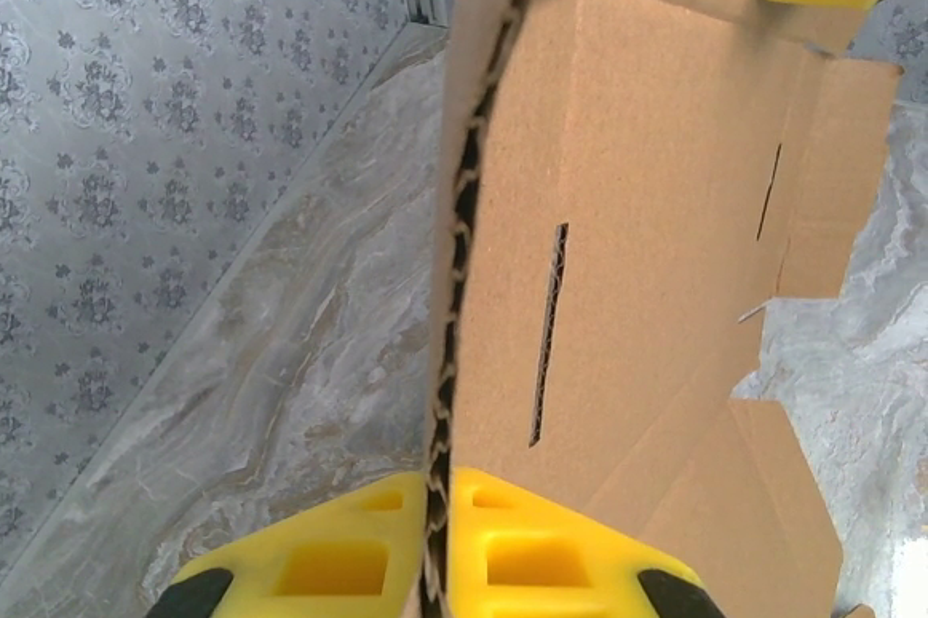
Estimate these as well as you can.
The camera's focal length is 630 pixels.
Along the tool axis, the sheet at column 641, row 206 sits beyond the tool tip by 10.9 centimeters.
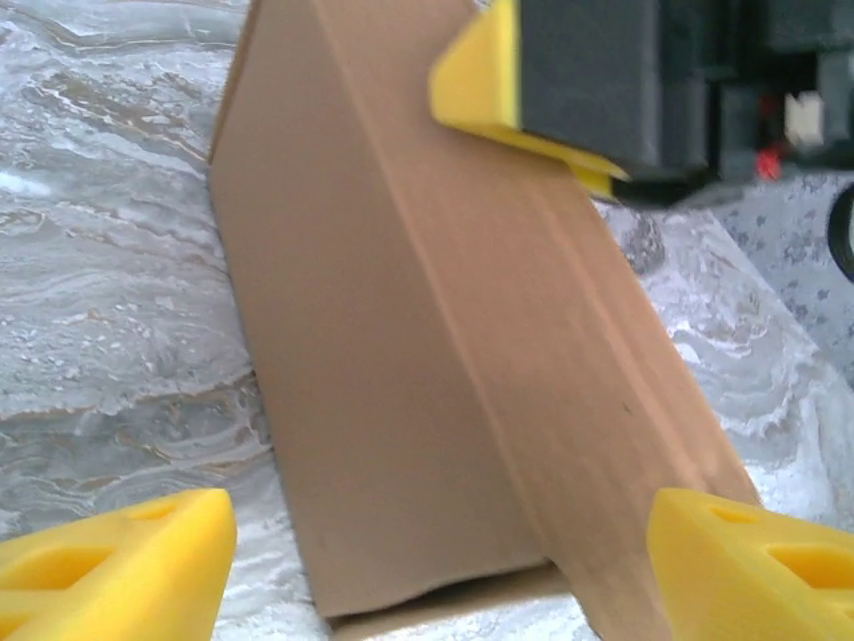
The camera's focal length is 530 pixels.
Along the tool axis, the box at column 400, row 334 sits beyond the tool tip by 8.4 centimeters.
